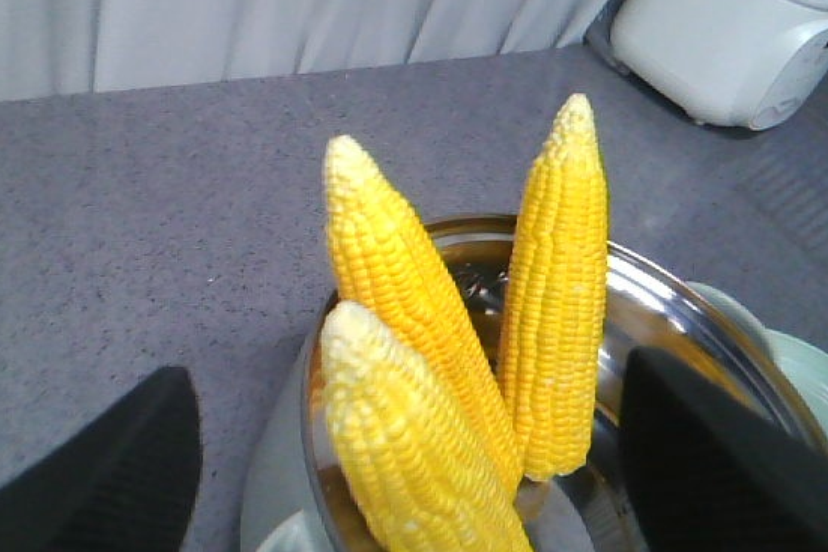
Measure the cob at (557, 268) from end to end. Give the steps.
Physical size ≈ 18.3 cm
Edges: (535, 479), (577, 94)
Apparent size = √((577 - 535)² + (479 - 94)²) = 387 px
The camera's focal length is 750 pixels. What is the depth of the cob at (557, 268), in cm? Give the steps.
Distance = focal length × physical size / apparent size = 750 × 18.3 / 387 = 35.5 cm
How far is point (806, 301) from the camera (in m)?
0.66
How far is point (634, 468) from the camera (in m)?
0.11
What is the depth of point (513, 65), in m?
0.83
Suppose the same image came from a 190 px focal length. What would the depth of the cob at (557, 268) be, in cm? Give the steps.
Distance = focal length × physical size / apparent size = 190 × 18.3 / 387 = 9.0 cm
